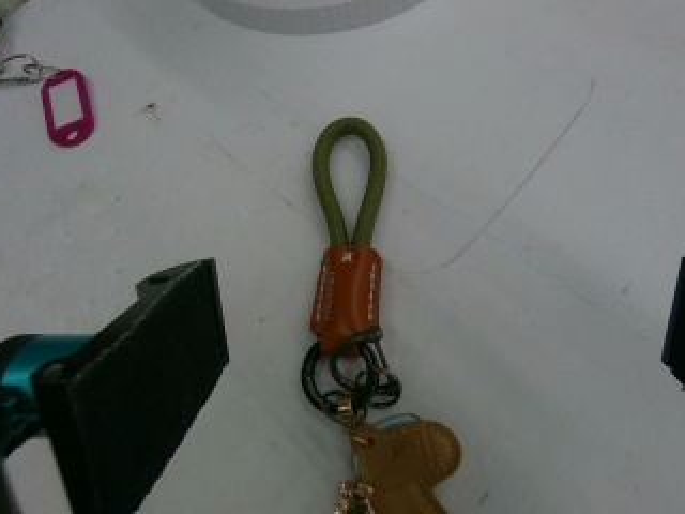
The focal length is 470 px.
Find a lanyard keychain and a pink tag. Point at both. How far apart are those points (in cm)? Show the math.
Lanyard keychain: pixel (405, 446), depth ≈ 14.6 cm
Pink tag: pixel (65, 91), depth ≈ 23.1 cm
Gap in the image plane ≈ 22.1 cm
Depth gap = 23.1 − 14.6 = 8.5 cm
Straight-line distance = √(gap in the image plane² + depth gap²) = √(22.1² + 8.5²) = 23.7 cm
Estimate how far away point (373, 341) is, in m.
0.159
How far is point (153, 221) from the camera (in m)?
0.197
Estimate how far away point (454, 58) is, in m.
0.222
